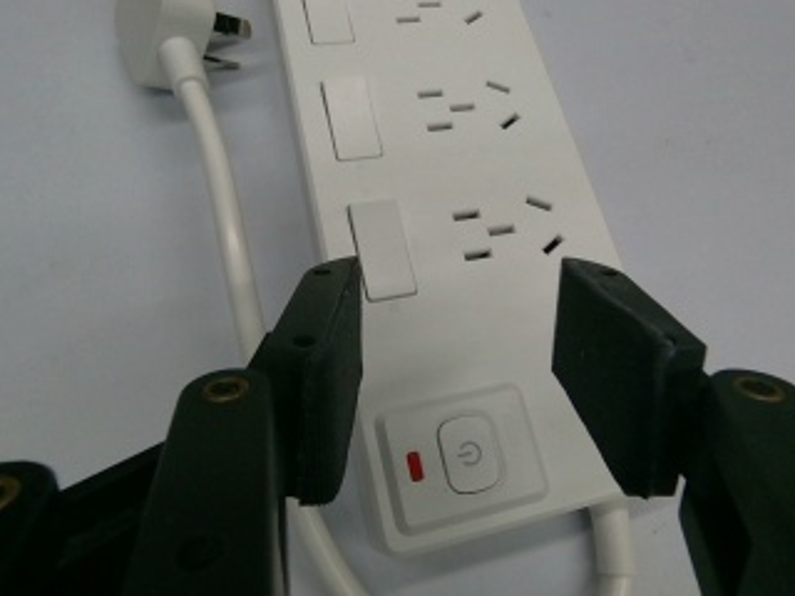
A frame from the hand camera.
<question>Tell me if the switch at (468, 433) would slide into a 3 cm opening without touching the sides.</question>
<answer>yes</answer>
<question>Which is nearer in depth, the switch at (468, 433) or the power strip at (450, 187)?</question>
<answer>switch</answer>
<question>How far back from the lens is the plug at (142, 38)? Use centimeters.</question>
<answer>16.7</answer>
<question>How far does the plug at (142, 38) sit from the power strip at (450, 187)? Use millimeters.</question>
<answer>107</answer>
